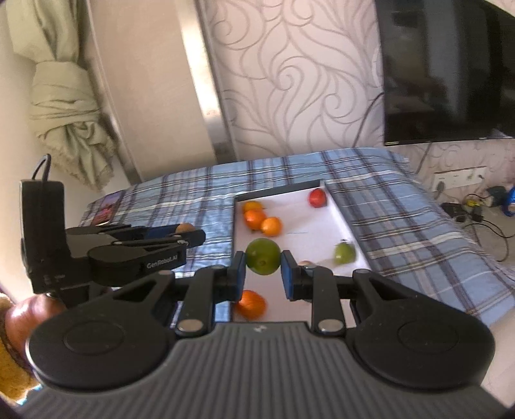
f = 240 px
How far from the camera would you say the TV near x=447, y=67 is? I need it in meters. About 0.46 m.
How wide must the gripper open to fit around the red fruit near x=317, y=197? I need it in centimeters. Best guess: 4 cm.
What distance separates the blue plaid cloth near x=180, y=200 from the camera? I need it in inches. Estimated at 22 in.
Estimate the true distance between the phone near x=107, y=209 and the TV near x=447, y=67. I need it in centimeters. My estimate is 108 cm.
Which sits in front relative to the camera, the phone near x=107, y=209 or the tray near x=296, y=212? The tray is closer to the camera.
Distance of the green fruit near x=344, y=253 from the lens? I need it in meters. 0.30 m or so.
